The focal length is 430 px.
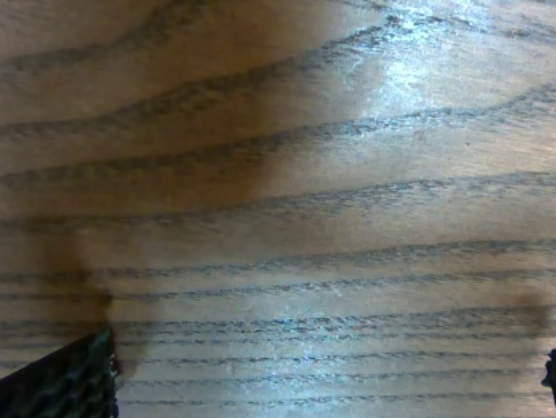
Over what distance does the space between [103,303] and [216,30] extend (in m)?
0.062

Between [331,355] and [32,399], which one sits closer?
[32,399]

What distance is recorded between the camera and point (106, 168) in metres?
0.088

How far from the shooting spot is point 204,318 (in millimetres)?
99

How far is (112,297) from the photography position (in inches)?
3.84

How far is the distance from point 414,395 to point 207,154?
0.077 meters

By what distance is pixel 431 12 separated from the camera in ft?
0.255

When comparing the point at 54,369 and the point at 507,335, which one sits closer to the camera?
the point at 54,369

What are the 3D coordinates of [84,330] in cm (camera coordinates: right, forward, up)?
(-4.2, 10.0, -2.7)

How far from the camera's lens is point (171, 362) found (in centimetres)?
10.3

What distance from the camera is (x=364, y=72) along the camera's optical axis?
0.267 ft

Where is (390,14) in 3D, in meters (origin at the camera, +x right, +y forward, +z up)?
(0.021, 0.078, 0.036)

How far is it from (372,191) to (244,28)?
0.132 feet

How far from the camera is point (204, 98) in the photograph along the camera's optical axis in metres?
0.084

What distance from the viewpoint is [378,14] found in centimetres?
7.8

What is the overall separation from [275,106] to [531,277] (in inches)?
2.75

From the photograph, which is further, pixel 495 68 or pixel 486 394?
pixel 486 394

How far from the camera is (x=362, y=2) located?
0.254 ft

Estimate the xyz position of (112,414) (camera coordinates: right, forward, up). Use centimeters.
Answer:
(-3.8, 10.3, -4.7)

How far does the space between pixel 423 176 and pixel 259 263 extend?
0.039 m

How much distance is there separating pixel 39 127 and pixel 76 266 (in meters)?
0.029
